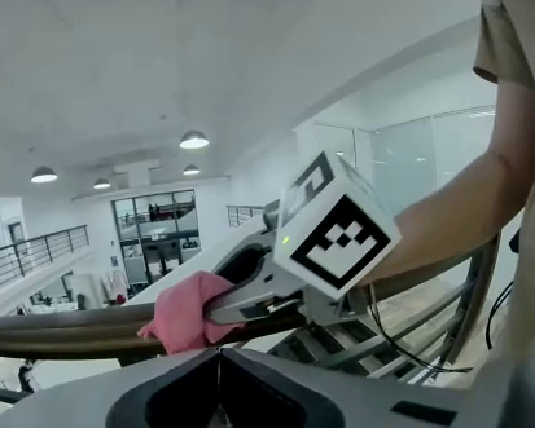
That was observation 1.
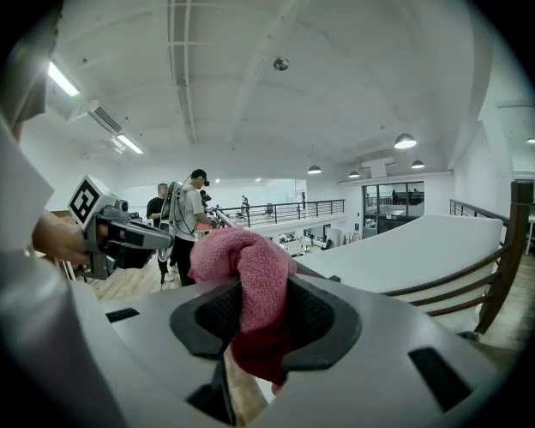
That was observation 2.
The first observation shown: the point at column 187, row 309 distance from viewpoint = 0.16 m
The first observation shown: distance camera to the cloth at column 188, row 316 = 0.16 m
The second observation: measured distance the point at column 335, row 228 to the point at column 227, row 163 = 8.19 m
